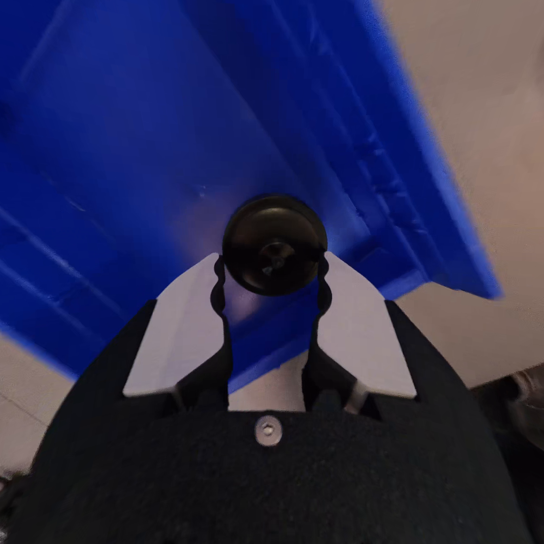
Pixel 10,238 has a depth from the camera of 14.3 cm.
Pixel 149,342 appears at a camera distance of 7.3 cm.
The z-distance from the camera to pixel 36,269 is 14.5 cm.
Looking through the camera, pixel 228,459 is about 4.5 cm away.
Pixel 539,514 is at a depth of 27.0 cm.
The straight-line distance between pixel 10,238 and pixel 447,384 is 23.2 cm.
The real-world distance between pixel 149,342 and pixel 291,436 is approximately 5.2 cm.
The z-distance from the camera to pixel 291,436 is 4.8 cm.
